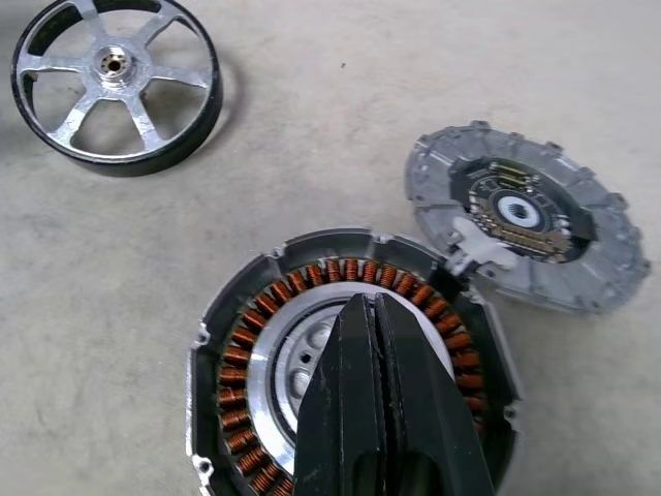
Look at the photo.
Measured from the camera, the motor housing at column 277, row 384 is 11.1 centimetres away.
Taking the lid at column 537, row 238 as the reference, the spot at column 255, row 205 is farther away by 2.4 centimetres.
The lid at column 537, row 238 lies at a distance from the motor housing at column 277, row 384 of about 10.0 centimetres.
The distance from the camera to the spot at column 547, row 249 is 13.8 centimetres.
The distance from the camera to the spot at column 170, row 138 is 16.2 centimetres.
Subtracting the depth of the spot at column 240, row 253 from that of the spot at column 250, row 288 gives -2.9 centimetres.
